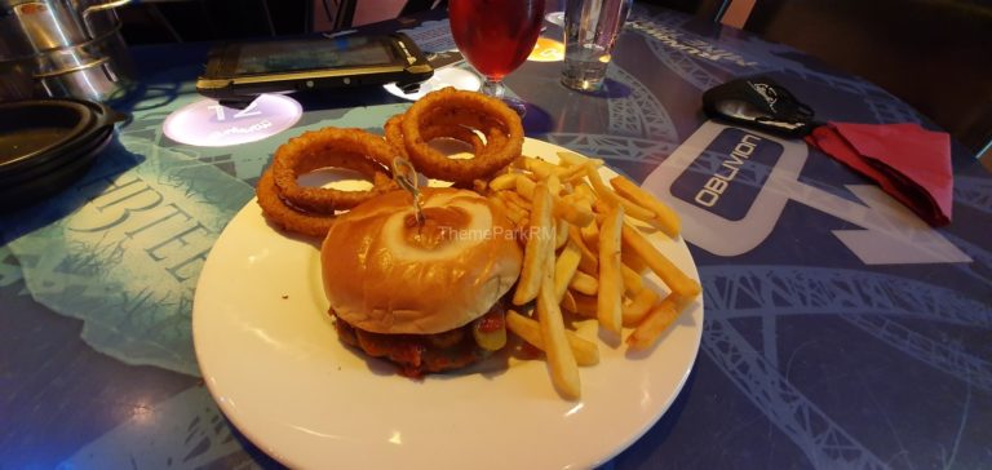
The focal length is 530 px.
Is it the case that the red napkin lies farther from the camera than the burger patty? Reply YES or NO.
YES
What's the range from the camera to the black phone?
~46.2 centimeters
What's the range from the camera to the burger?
~25.4 centimeters
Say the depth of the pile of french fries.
~29.9 centimeters
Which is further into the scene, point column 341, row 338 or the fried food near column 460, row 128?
The fried food near column 460, row 128
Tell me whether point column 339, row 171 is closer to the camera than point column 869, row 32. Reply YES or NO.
YES
